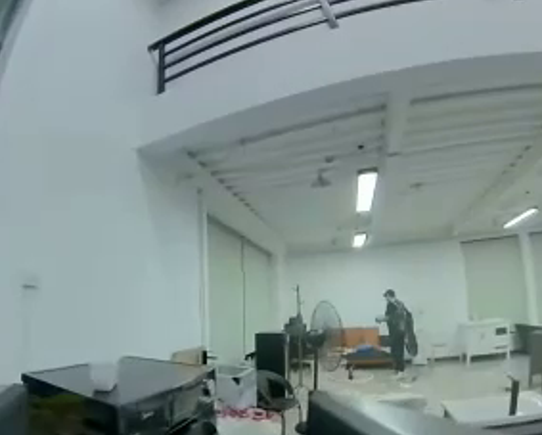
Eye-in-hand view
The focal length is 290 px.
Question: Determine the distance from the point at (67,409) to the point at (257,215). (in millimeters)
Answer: around 4447 millimeters

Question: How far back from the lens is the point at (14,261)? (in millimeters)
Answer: around 1022 millimeters

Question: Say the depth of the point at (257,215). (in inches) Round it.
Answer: around 195 inches

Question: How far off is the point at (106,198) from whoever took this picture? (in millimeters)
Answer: around 1771 millimeters

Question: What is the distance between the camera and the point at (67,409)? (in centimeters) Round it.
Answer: around 57 centimeters

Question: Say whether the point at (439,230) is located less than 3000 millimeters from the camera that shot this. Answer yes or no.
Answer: no

